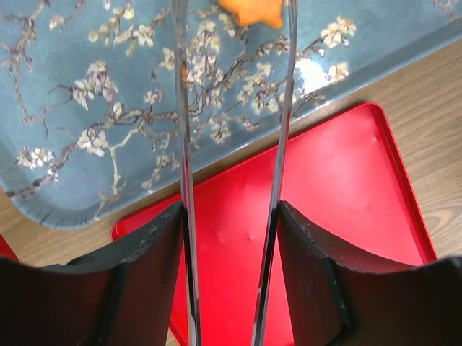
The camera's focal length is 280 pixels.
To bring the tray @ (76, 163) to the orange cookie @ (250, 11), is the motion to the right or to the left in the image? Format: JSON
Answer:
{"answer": "right"}
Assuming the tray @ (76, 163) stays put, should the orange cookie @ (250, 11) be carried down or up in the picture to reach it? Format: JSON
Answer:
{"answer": "down"}
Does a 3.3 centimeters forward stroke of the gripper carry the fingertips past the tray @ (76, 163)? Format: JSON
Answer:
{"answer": false}
